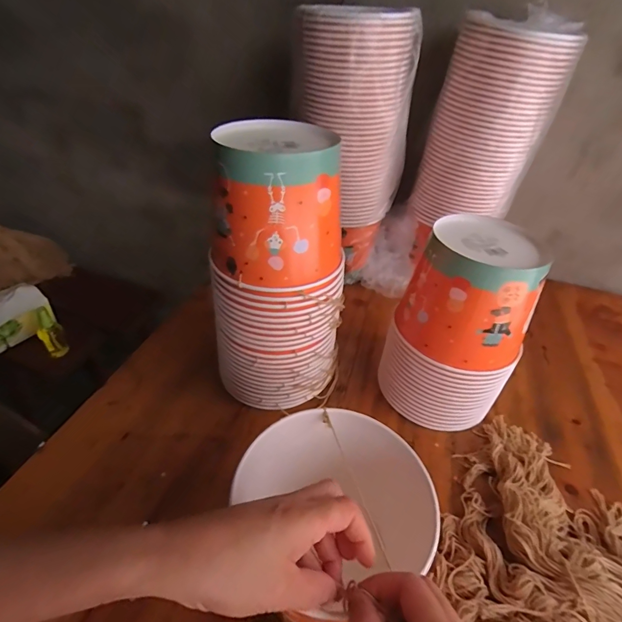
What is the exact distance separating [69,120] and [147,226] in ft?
1.050

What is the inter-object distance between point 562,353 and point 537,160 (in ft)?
1.211

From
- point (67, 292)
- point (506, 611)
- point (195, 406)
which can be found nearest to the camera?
point (506, 611)

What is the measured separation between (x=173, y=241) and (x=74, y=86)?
1.484 feet

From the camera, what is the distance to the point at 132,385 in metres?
0.539

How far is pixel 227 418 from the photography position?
20.52 inches

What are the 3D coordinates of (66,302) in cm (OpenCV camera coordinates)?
(-69.8, -2.4, 111.1)

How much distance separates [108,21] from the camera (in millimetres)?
923

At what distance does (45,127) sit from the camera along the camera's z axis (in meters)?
0.991

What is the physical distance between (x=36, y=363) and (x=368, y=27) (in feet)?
3.662

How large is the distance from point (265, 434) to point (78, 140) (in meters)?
1.045

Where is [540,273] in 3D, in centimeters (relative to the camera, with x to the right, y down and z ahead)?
(24.3, -4.0, 41.2)

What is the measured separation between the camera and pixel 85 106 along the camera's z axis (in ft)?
3.226

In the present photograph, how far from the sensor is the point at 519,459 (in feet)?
1.549

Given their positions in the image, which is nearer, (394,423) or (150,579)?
(150,579)

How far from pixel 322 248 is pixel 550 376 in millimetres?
444

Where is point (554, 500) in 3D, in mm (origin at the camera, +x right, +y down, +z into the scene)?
(273, 212, 436)

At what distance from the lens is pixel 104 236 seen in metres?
1.122

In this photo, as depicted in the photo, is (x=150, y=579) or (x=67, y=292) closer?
(x=150, y=579)

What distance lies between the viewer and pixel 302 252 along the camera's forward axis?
39.7 centimetres

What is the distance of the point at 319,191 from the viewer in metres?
0.376

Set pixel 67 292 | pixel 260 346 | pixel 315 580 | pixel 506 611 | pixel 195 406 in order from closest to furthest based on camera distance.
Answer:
pixel 315 580 → pixel 506 611 → pixel 260 346 → pixel 195 406 → pixel 67 292

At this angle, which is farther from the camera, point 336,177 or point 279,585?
point 336,177
